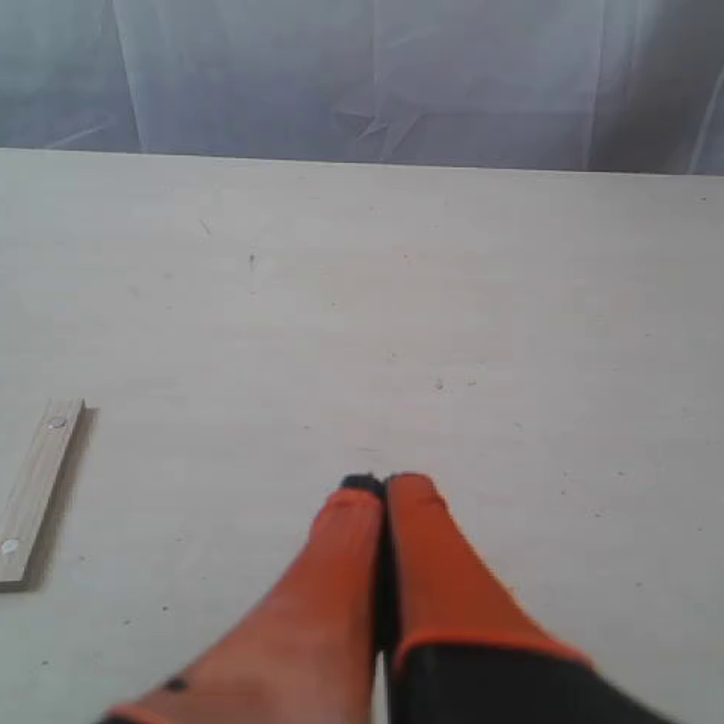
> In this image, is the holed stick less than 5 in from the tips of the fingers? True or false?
false
